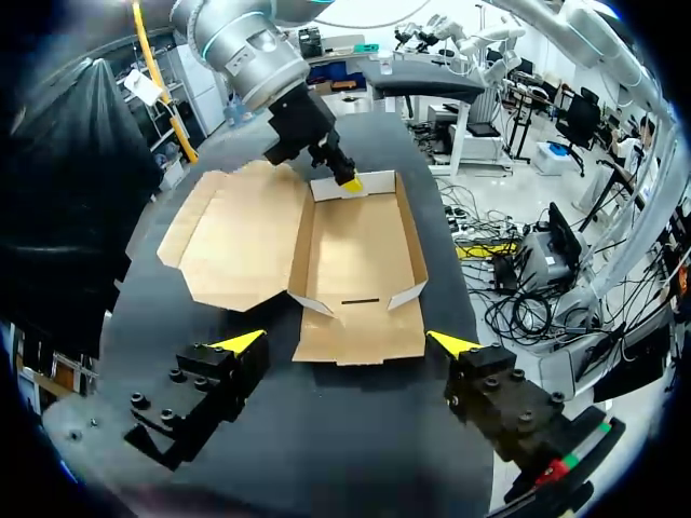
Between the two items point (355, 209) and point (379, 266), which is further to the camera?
point (355, 209)

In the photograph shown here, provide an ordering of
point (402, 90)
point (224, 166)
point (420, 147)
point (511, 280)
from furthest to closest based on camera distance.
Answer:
1. point (420, 147)
2. point (402, 90)
3. point (511, 280)
4. point (224, 166)

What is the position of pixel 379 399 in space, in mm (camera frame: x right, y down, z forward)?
(33, 148, 195)

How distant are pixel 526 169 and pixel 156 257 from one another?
2611mm

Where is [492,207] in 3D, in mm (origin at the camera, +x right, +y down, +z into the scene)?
(1023, -321, 1348)

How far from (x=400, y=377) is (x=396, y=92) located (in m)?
1.291

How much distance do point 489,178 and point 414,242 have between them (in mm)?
1764

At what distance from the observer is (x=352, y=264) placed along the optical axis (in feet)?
0.966

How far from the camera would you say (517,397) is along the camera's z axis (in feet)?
0.142

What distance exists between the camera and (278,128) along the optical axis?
10.00 inches

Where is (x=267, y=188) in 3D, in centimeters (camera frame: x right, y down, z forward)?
(-11.8, -9.6, 31.2)

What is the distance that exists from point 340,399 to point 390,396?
0.051 m

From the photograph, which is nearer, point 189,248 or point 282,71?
point 282,71

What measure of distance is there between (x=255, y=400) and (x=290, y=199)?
0.269m

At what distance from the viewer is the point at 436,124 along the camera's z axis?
175.0 cm

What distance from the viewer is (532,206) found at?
1.320m

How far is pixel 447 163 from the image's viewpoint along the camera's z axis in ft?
5.214

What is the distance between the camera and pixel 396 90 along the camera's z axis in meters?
0.978

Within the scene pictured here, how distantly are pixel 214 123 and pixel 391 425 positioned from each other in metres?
4.564

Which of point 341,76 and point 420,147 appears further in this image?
point 341,76

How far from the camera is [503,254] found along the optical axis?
3.204 ft

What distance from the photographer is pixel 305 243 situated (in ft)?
0.999

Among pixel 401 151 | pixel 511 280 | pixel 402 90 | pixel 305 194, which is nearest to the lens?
pixel 305 194
